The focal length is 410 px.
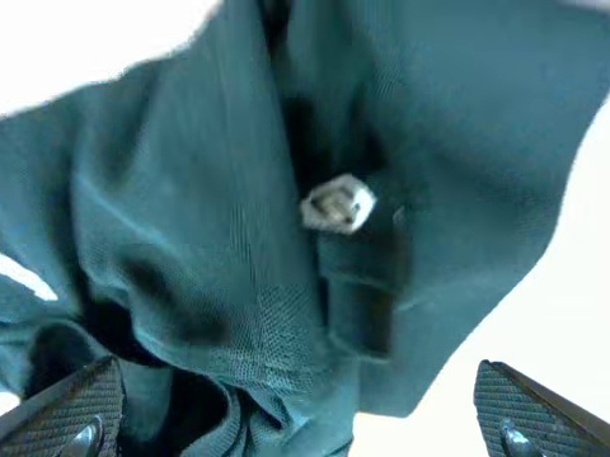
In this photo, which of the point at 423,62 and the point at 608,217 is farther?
the point at 608,217

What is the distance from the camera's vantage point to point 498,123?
117 mm

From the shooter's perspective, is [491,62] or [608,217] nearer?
[491,62]

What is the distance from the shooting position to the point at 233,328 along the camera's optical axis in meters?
0.115

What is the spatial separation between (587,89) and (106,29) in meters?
0.144

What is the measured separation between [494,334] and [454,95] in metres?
0.103

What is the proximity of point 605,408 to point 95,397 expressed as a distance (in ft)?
0.676

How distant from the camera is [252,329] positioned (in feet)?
0.372

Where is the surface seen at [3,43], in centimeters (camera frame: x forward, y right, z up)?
(13.3, -9.8, 6.0)

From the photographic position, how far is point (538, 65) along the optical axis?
0.110m

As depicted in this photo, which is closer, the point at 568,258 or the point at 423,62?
the point at 423,62

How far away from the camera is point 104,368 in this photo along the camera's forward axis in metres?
0.086

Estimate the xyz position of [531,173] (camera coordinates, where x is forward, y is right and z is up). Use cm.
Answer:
(12.5, 6.9, 1.7)

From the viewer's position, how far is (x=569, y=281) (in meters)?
0.150

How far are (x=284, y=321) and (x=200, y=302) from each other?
2.5 centimetres

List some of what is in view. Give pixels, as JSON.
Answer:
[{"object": "pale button", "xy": [337, 202]}]

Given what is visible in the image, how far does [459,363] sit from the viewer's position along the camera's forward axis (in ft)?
0.585

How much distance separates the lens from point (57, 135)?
136 mm
